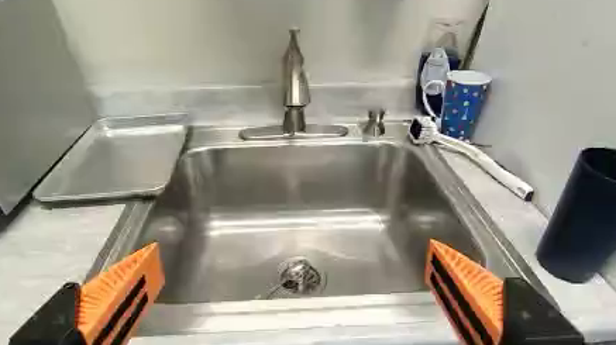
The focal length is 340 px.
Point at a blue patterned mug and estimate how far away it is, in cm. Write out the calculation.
Pixel: (467, 85)
Opposite edges: (452, 135), (472, 71)
Size in pixels = √((472 − 452)² + (135 − 71)²) = 67 px
Physical size ≈ 14.1 cm
Distance from the camera = focal length × physical size / size in pixels = 340 × 14.1 / 67 = 71.6 cm
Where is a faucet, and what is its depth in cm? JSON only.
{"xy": [295, 80], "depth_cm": 55.3}
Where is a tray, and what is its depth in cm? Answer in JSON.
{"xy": [126, 155], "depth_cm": 74.2}
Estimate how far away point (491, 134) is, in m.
0.715
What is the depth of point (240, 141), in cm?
78.9
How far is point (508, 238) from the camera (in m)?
0.522
